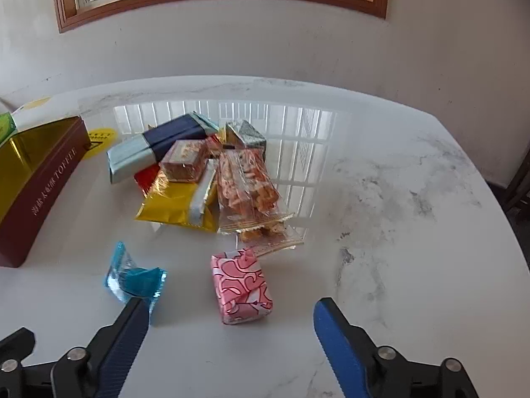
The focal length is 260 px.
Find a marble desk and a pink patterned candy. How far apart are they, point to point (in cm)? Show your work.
Marble desk: pixel (400, 215), depth ~ 23.8 cm
Pink patterned candy: pixel (241, 285), depth ~ 16.5 cm
Difference across the image ~ 18.6 cm
Depth difference = 23.8 - 16.5 = 7.3 cm
Distance = sqrt(difference across the image**2 + depth difference**2) = sqrt(18.6**2 + 7.3**2) = 20.0 cm
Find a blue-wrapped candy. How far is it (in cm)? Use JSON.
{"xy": [133, 278], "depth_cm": 16.7}
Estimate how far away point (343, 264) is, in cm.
20.3
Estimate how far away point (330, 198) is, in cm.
25.4
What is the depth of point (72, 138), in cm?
28.9
